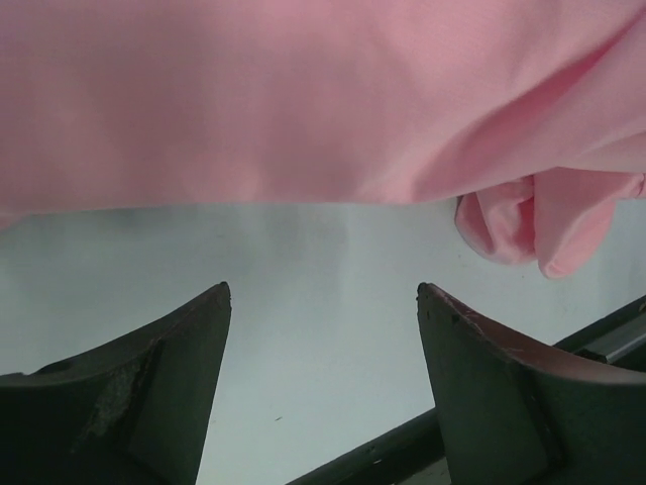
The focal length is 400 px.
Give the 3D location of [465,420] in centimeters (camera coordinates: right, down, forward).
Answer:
(3.5, 4.4, 9.9)

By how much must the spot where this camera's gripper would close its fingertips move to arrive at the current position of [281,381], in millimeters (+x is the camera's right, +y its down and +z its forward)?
(-22, 53, 56)

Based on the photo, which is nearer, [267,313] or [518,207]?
[267,313]

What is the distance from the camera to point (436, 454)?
27.5cm

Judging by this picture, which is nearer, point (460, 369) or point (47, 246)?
point (460, 369)

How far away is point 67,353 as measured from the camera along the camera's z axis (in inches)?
6.21

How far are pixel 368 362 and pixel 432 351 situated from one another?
10.7cm

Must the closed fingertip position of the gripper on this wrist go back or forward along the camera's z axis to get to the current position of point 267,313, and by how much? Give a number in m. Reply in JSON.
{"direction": "forward", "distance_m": 0.045}

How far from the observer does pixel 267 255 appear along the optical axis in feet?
0.616

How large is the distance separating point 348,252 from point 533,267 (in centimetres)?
15.6

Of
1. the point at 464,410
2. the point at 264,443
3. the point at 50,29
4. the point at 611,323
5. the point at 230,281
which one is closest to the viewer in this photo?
the point at 464,410

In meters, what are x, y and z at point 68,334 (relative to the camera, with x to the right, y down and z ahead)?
(-0.104, 0.036, 0.157)

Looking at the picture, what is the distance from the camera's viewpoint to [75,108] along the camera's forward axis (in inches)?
5.61

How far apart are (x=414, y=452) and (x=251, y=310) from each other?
0.168 metres

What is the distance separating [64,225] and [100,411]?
110 mm

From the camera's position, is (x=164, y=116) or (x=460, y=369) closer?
(x=460, y=369)

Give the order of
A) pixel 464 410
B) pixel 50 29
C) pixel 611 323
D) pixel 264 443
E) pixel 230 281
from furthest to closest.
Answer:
1. pixel 611 323
2. pixel 264 443
3. pixel 230 281
4. pixel 50 29
5. pixel 464 410

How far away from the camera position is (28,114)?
0.450 feet

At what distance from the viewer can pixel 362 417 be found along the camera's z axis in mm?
237

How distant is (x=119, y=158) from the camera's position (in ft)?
0.496

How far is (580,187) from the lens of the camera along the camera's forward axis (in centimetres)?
19.6

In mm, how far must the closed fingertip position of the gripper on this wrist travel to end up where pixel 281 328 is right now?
59

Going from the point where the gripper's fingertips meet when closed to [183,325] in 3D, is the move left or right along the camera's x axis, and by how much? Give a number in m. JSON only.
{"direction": "left", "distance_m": 0.035}

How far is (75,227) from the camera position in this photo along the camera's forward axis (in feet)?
0.493

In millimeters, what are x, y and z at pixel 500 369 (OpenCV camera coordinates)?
(35, 25, 79)
